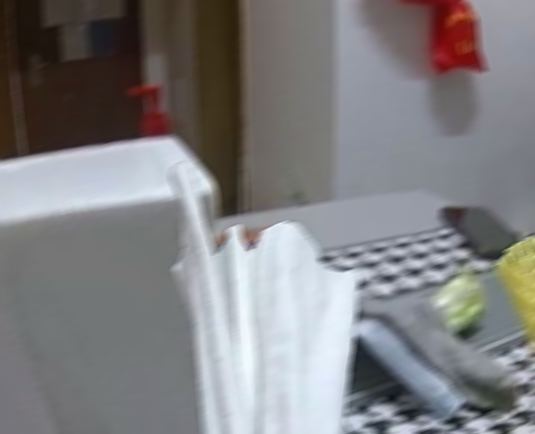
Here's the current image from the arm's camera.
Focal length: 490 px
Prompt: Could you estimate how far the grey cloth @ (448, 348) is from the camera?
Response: Approx. 33.7 centimeters

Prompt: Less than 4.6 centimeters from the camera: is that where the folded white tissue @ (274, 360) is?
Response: No

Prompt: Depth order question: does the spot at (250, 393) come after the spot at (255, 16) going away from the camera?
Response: No

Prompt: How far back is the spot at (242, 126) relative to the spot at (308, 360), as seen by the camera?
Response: Approx. 239.4 centimeters

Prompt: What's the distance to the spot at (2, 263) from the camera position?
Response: Approx. 20.2 centimeters

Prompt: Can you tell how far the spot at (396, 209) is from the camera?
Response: Approx. 71.6 centimeters

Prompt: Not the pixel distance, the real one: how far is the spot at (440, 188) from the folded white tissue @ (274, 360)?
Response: Approx. 183.9 centimeters

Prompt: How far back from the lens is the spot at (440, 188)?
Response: Approx. 179.6 centimeters

